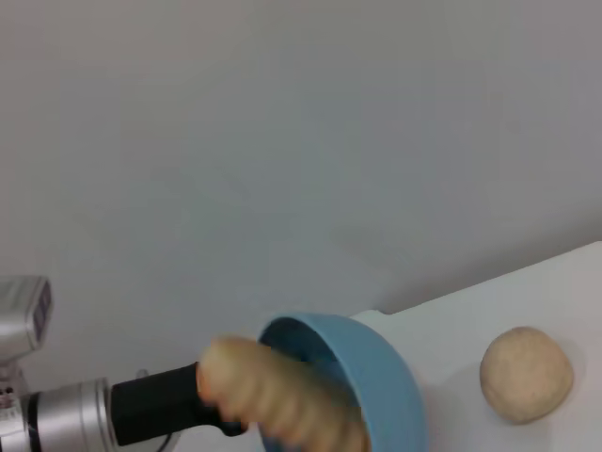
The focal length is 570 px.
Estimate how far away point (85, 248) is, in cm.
78.3
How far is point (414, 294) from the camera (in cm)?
61.3
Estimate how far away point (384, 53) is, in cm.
44.6
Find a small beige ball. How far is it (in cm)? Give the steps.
Position in the image: (526, 374)
Edge pixels: (487, 402), (560, 347)
Apparent span = √((560 - 487)² + (402 - 347)²) = 91 px
Physical span ≈ 5.9 cm
Depth = focal length × physical span / apparent span = 570 × 5.9 / 91 = 37.0 cm
